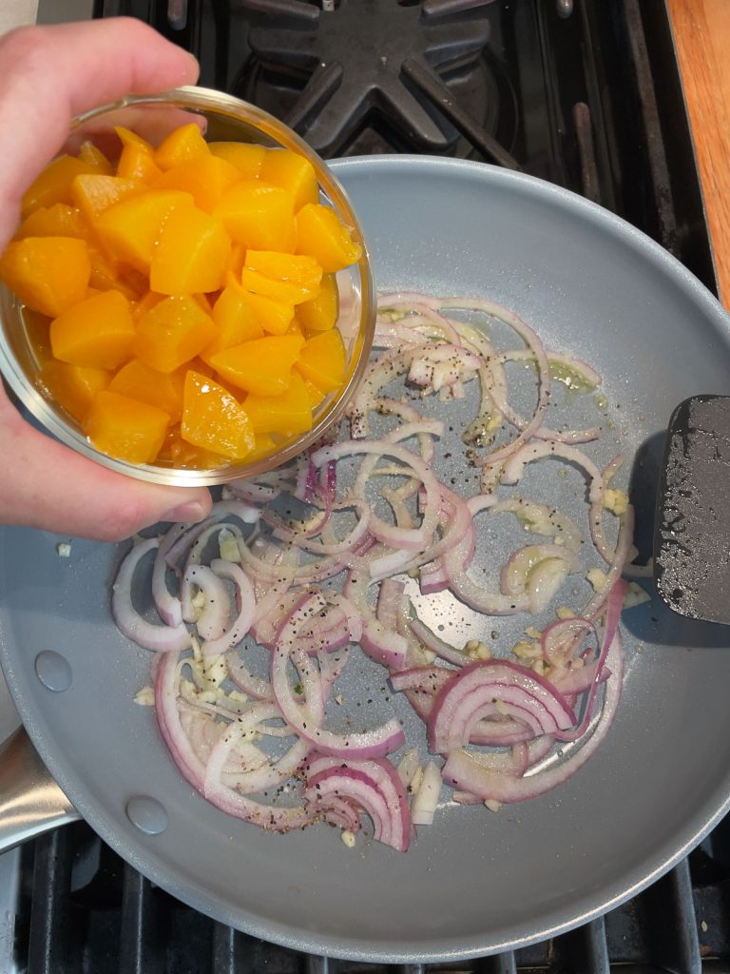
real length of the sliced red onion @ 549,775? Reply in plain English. The physical length of the sliced red onion @ 549,775 comes to roughly 0.060 m.
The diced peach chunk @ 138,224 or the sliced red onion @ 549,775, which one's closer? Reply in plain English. Of the sliced red onion @ 549,775 and the diced peach chunk @ 138,224, the one in front from the camera's view is the diced peach chunk.
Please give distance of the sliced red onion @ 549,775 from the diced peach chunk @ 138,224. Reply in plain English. Measured in 3D, the distance from the sliced red onion @ 549,775 to the diced peach chunk @ 138,224 is 0.226 m.
